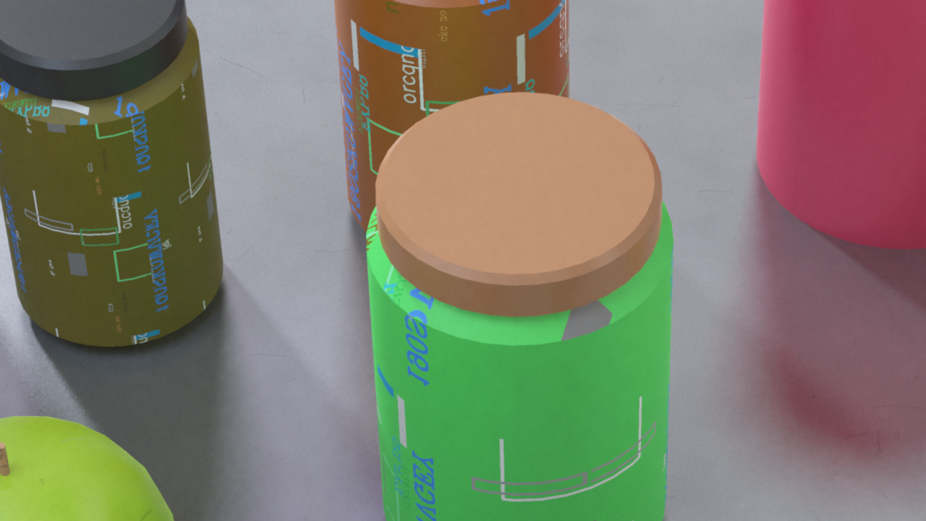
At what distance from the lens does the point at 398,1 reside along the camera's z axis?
0.88m

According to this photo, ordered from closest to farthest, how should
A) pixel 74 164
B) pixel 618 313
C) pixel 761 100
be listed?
pixel 618 313 < pixel 74 164 < pixel 761 100

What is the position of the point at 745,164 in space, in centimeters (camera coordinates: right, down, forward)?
(9.1, -3.1, 98.7)

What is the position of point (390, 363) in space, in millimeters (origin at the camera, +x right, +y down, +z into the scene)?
(-19, 27, 812)

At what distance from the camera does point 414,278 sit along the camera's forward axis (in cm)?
78.4

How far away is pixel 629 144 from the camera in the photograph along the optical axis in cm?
80.4

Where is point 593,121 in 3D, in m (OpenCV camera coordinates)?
(0.035, -0.037, 0.811)

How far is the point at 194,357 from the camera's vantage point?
0.93 meters

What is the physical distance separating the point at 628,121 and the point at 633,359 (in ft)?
0.71

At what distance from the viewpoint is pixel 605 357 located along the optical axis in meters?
0.79

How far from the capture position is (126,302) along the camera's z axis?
3.000ft

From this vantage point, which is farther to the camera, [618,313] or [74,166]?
[74,166]

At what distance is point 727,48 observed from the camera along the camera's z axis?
1.03 m

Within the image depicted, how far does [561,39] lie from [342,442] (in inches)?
5.38

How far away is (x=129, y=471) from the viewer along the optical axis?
809 millimetres

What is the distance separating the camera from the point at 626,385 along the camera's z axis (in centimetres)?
80.5

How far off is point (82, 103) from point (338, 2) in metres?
0.09

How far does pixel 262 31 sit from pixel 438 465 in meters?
0.27

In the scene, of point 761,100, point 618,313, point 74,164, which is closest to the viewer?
point 618,313

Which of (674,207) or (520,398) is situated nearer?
(520,398)

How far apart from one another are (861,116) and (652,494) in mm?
148

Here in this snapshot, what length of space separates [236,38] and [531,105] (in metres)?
0.25

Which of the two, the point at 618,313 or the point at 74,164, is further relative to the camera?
the point at 74,164
